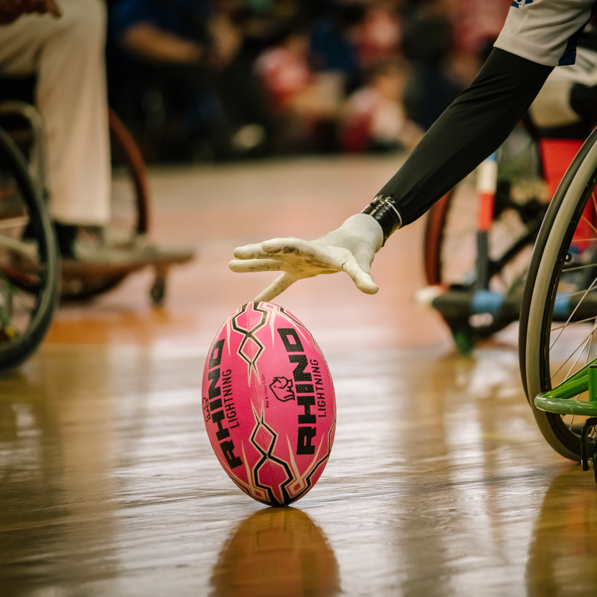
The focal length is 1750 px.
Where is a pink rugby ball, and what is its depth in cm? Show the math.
Location: (269, 403)
Opposite edges: (254, 302), (281, 505)
Apparent span = √((281 - 254)² + (505 - 302)²) = 205 px
Actual span ≈ 28.7 cm
Depth = focal length · actual span / apparent span = 1750 · 28.7 / 205 = 245.0 cm
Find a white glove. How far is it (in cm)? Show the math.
Location: (316, 255)
Opposite edges: (231, 269), (382, 245)
Apparent span = √((382 - 231)² + (269 - 245)²) = 153 px
Actual span ≈ 20.8 cm
Depth = focal length · actual span / apparent span = 1750 · 20.8 / 153 = 237.9 cm
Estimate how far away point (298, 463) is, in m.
2.457
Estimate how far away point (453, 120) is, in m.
2.571
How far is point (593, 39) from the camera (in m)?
3.491
